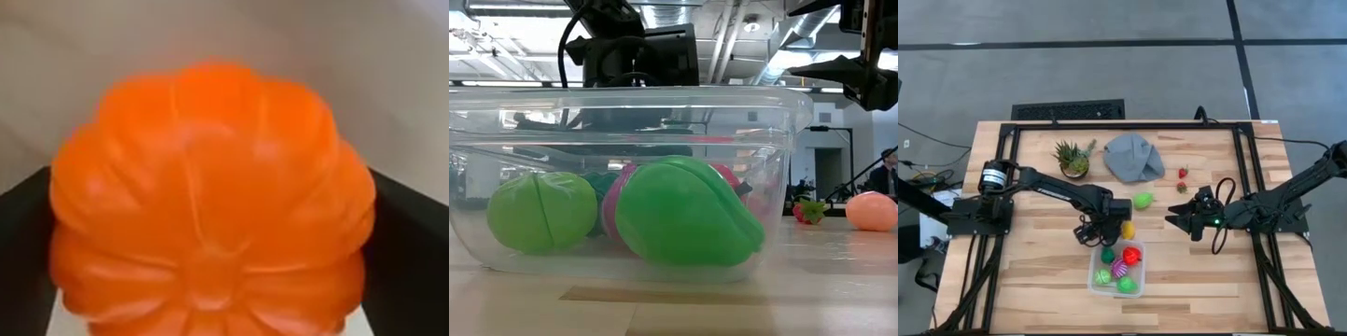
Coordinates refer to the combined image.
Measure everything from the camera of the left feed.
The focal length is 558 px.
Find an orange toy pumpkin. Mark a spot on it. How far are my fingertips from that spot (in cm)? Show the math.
Where the fingertips would meet: pixel (198, 192), depth ≈ 11.0 cm
Orange toy pumpkin: pixel (211, 222), depth ≈ 7.5 cm
Ahead = object depth - fingertip depth = 7.5 - 11.0 = -3.5 cm
Right of the fingertips ≈ -0.1 cm
Down from the fingertips ≈ -0.2 cm
Straight-line distance = sqrt(ahead^2 + right^2 + down^2) = sqrt((-3.5)^2 + (-0.1)^2 + (-0.2)^2) = 3.5 cm
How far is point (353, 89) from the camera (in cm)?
10.2
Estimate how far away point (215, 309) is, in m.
0.079
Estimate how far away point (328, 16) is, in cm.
9.9
